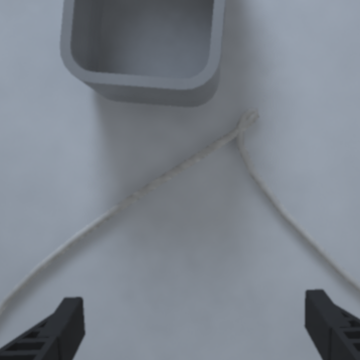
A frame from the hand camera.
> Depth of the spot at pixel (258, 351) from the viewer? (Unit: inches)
approximately 8 inches
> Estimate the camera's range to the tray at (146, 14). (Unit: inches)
approximately 8 inches
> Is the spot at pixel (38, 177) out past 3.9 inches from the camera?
yes
